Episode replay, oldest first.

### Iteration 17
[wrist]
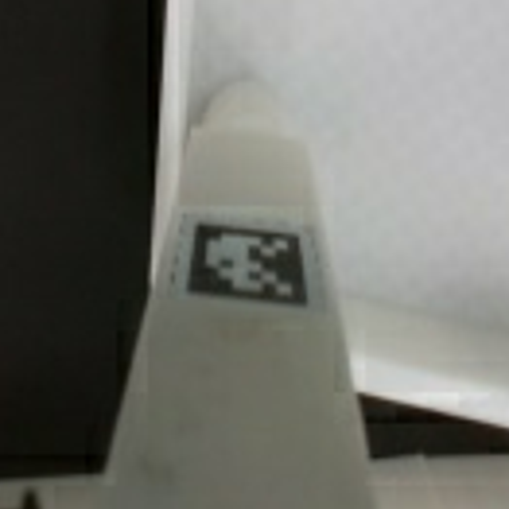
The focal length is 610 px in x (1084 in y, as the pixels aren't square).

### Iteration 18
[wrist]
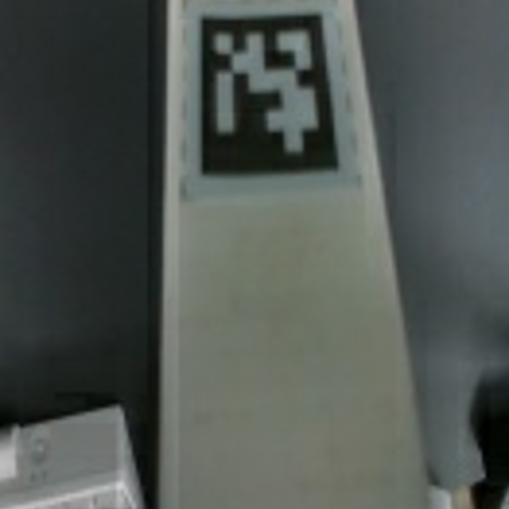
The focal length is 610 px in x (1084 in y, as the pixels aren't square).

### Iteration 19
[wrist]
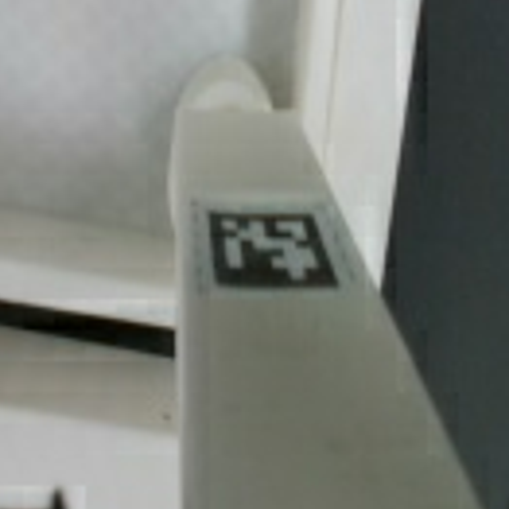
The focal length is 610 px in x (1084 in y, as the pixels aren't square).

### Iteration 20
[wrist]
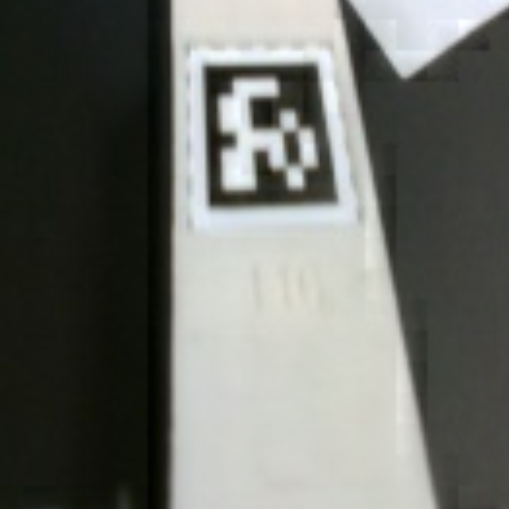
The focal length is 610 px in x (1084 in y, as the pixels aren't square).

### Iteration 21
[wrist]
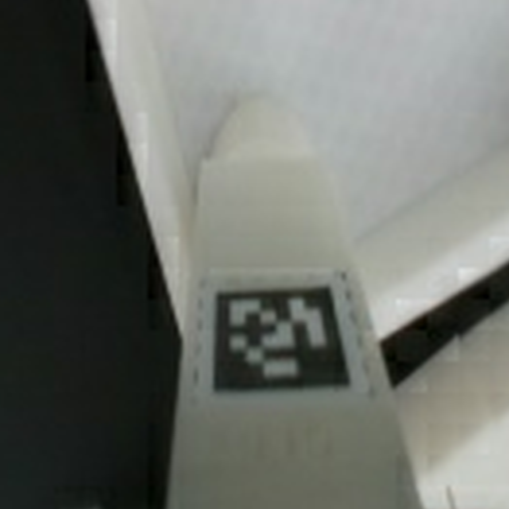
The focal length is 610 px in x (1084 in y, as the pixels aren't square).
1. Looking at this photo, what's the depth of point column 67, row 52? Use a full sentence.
Point column 67, row 52 lies at roughly 0.176 m from the camera.
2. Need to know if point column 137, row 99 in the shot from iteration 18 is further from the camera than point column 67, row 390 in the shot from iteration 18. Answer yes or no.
no
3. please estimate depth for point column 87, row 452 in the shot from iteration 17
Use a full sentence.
The picture puts point column 87, row 452 in the shot from iteration 17 at a depth of 0.214 m.
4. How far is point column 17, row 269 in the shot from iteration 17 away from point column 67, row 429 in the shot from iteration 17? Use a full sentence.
The Euclidean distance from point column 17, row 269 in the shot from iteration 17 to point column 67, row 429 in the shot from iteration 17 measures 0.036 m.
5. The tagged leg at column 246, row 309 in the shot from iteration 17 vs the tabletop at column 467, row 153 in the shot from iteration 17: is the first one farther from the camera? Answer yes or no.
no
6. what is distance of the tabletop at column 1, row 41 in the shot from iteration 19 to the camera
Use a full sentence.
The range from the camera to the tabletop at column 1, row 41 in the shot from iteration 19 is 0.182 m.
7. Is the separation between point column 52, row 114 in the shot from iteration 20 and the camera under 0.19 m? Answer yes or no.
yes
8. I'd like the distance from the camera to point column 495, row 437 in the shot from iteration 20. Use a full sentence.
Point column 495, row 437 in the shot from iteration 20 appears at a camera distance of 0.114 m.
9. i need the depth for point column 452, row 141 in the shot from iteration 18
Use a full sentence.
Looking through the camera, point column 452, row 141 in the shot from iteration 18 is about 0.340 m away.
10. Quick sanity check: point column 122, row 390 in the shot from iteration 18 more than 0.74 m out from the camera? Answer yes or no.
no
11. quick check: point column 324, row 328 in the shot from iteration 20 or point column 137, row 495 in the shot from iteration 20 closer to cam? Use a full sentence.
Between point column 137, row 495 in the shot from iteration 20 and point column 324, row 328 in the shot from iteration 20, the nearer to the camera turns out to be point column 324, row 328 in the shot from iteration 20.
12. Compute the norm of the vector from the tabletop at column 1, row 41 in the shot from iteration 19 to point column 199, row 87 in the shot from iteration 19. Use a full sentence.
The segment joining the tabletop at column 1, row 41 in the shot from iteration 19 and point column 199, row 87 in the shot from iteration 19 has a length of 0.060 m.
